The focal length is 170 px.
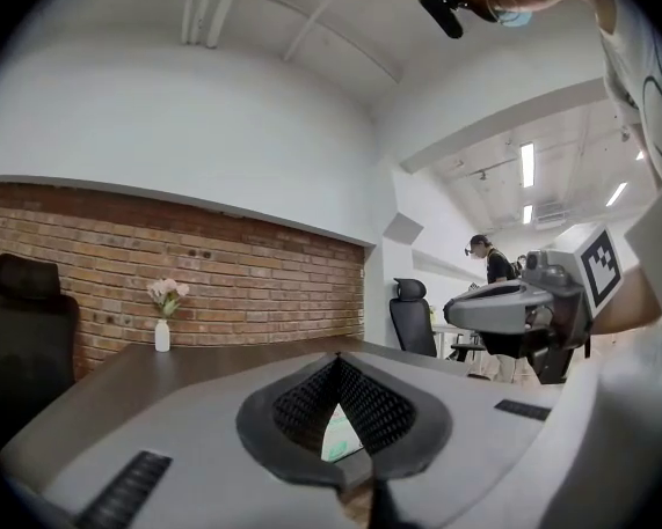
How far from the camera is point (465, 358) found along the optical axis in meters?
0.992

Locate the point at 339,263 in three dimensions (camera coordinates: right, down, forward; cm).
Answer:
(5.9, -0.8, 126.8)

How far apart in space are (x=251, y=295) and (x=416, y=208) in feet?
4.650

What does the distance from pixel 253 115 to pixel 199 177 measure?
60.3cm

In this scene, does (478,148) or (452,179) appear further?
(452,179)

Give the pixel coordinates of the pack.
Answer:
(342, 432)

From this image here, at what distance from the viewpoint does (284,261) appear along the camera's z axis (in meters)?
1.034

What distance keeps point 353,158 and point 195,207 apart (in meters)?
1.253

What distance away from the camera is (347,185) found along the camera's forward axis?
1.263 meters

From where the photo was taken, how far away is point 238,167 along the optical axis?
80.6cm

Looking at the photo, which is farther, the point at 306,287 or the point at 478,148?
the point at 478,148

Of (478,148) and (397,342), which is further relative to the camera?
(478,148)

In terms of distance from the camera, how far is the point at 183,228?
28.93 inches

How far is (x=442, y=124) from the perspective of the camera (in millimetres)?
1010

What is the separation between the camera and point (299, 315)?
1.033 metres

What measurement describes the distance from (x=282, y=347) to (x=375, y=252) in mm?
934

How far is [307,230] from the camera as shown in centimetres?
108.8

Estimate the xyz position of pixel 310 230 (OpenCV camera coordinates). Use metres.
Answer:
(-0.133, -0.213, 1.089)
